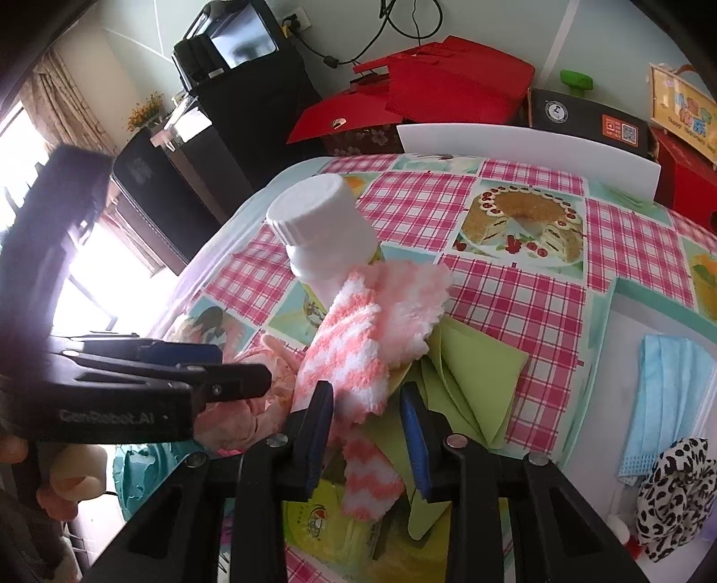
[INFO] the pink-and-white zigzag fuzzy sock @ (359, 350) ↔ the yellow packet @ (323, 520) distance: 9.1 centimetres.
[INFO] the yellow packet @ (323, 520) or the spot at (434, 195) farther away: The spot at (434, 195).
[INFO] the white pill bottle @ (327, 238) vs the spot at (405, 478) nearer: The spot at (405, 478).
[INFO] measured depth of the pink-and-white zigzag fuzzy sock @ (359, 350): 12.0 centimetres.
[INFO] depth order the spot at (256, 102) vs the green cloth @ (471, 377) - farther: The spot at (256, 102).
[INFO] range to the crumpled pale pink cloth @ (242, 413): 12.7 centimetres.
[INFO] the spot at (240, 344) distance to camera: 23.5 centimetres.
